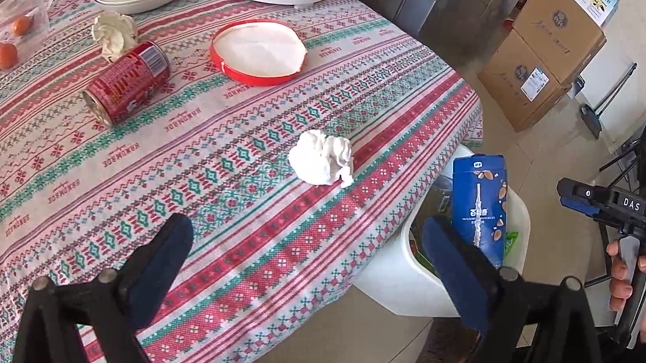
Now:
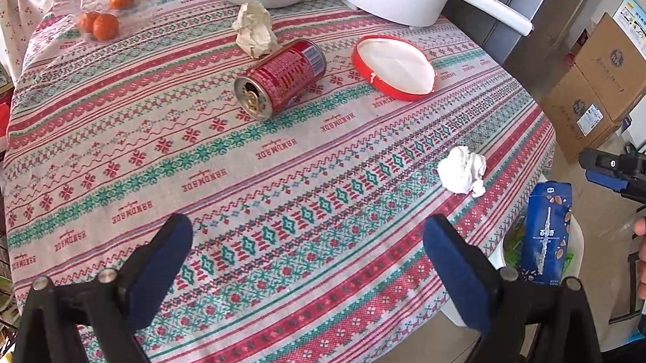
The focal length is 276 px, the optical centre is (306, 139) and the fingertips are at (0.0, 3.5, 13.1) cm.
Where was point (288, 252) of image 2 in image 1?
[126, 256]
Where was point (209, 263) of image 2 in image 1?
[66, 267]
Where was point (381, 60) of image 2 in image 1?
[242, 46]
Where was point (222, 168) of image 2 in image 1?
[76, 179]
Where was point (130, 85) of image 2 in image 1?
[19, 110]
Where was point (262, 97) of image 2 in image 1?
[99, 107]
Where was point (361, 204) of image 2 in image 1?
[196, 205]
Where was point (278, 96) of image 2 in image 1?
[112, 104]
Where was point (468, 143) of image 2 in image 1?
[342, 124]
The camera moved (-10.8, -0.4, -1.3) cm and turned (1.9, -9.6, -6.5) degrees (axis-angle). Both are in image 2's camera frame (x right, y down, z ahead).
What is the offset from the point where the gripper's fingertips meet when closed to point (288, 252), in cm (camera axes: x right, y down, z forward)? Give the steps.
Match in image 1: (126, 256)
Lens distortion: too large to triangulate
Estimated depth ≈ 19.9 cm
Right of the camera ≈ -1.4 cm
Down from the camera ≈ 8.8 cm
From the fingertips = (right, down, depth) − fingertips = (-1.4, 8.8, 19.9) − (0.0, 3.5, 13.1) = (-1.4, 5.3, 6.8) cm
Between the fingers? no
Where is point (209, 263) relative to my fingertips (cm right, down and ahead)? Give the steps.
Match in image 1: (66, 267)
Lens distortion: too large to triangulate
Estimated depth ≈ 18.1 cm
Right of the camera ≈ -7.3 cm
Down from the camera ≈ 9.2 cm
From the fingertips = (right, down, depth) − fingertips = (-7.3, 9.2, 18.1) − (0.0, 3.5, 13.1) = (-7.3, 5.7, 5.0) cm
Between the fingers? no
